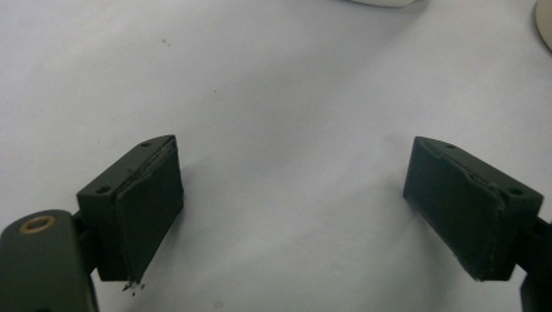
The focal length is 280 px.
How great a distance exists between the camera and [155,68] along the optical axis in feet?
0.409

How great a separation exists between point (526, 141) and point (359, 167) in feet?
0.228

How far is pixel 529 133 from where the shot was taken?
113 millimetres

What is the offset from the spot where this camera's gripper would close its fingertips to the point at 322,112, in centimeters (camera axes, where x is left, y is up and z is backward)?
(-0.9, 2.0, -0.4)

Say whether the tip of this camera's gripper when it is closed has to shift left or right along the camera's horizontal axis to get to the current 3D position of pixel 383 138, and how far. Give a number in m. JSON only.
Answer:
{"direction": "right", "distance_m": 0.032}

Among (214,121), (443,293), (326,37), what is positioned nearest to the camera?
(443,293)

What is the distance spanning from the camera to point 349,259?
0.092 m

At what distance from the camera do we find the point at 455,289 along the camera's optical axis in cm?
8.8

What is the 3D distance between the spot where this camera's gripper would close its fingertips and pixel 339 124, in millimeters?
22

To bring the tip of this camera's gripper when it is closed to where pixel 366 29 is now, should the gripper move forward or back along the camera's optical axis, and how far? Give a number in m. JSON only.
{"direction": "forward", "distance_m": 0.025}

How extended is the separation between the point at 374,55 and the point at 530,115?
0.069m

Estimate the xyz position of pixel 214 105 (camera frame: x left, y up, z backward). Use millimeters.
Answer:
(26, 21, -116)

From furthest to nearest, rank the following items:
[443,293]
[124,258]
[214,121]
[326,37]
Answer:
[326,37] > [214,121] > [443,293] > [124,258]

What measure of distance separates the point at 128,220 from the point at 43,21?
135mm

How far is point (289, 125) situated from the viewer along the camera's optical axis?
0.113 metres

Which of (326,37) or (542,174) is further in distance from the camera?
(326,37)

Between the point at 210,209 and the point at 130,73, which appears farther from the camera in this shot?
the point at 130,73

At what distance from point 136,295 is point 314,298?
5.5 cm

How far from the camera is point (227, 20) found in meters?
0.138

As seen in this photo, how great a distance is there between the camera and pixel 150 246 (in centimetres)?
7.1

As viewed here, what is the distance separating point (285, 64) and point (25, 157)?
0.359ft

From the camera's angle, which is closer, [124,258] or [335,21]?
[124,258]

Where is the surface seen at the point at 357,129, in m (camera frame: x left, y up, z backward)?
(-0.032, 0.011, -0.113)

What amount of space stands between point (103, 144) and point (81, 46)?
5.6 centimetres

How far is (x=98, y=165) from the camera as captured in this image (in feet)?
0.344

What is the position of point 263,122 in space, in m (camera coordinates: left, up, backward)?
(0.005, 0.013, -0.113)

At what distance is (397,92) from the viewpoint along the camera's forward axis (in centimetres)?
12.1
